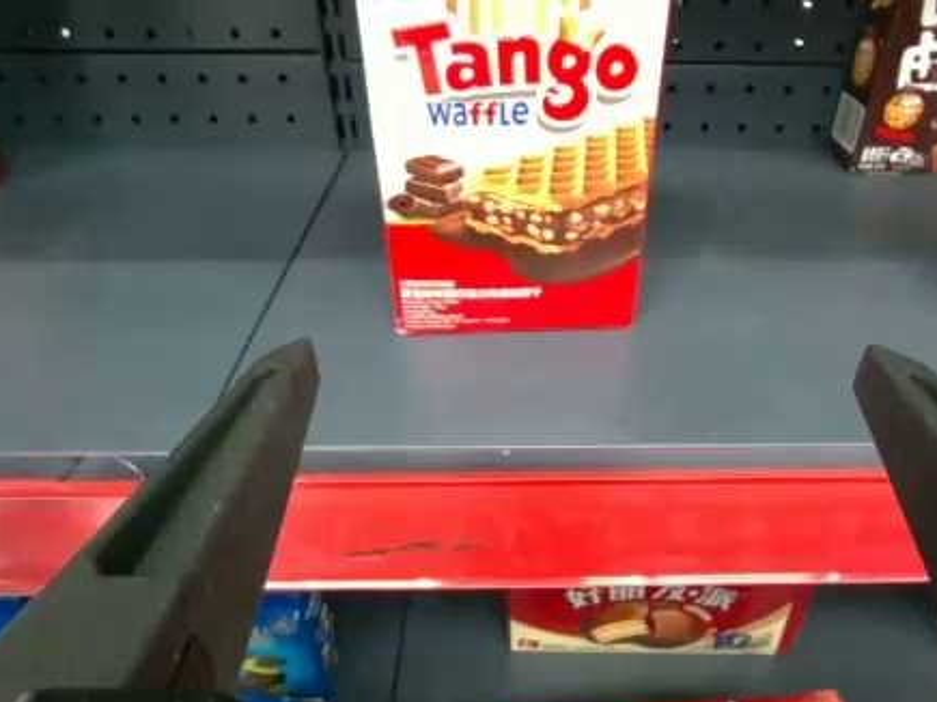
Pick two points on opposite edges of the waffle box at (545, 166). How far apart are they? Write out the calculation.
Actual span ≈ 9.7 cm
Endpoints: (378, 166), (653, 166)
Span in pixels = 653 - 378 = 275 px
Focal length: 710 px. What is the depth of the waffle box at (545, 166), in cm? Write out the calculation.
Distance from the camera = focal length · actual span / span in pixels = 710 · 9.7 / 275 = 25.0 cm
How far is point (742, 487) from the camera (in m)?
0.231
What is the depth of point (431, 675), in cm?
62.9
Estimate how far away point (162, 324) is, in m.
0.300
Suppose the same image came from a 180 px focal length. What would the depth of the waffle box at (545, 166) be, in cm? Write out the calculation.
Distance from the camera = focal length · actual span / span in pixels = 180 · 9.7 / 275 = 6.3 cm
